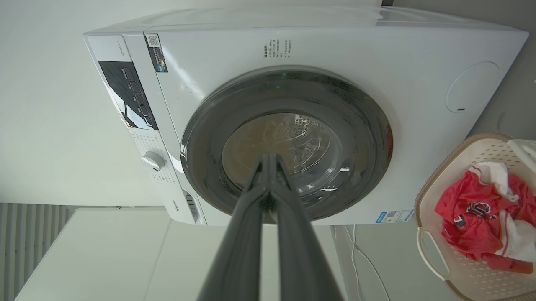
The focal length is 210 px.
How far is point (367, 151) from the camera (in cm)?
46.7
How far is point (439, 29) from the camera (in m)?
0.34
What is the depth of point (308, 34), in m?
0.35
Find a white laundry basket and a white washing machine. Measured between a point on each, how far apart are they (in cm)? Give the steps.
White laundry basket: at (479, 283), depth: about 38.4 cm
White washing machine: at (349, 88), depth: about 36.4 cm
Difference across the image: about 47.2 cm
Depth difference = 38.4 - 36.4 = 2.0 cm
Distance = sqrt(difference across the image^2 + depth difference^2) = sqrt(47.2^2 + 2.0^2) = 47.2 cm
